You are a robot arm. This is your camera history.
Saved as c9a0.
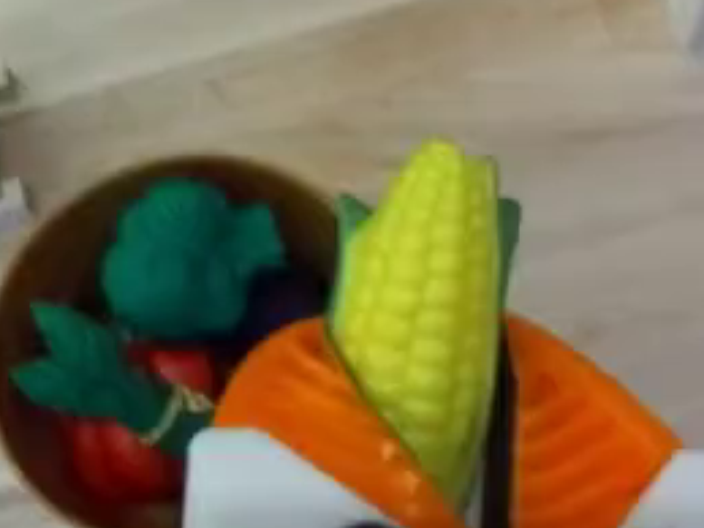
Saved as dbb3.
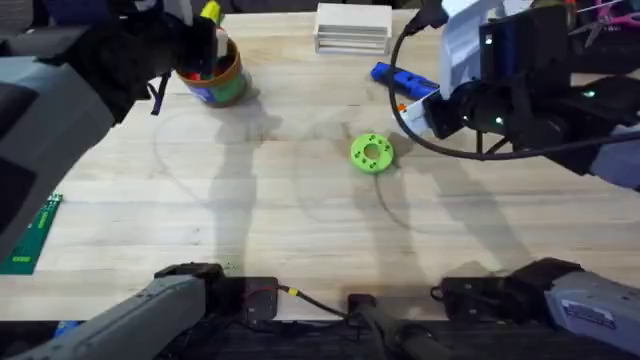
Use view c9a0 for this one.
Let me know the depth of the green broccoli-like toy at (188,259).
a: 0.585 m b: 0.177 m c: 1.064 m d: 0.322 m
d: 0.322 m
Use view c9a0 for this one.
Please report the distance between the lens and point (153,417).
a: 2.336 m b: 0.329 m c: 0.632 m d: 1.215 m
b: 0.329 m
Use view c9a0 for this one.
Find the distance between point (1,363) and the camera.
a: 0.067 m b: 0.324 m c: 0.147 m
b: 0.324 m
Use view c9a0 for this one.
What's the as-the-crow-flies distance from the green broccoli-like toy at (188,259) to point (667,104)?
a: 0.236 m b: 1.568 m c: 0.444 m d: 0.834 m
a: 0.236 m
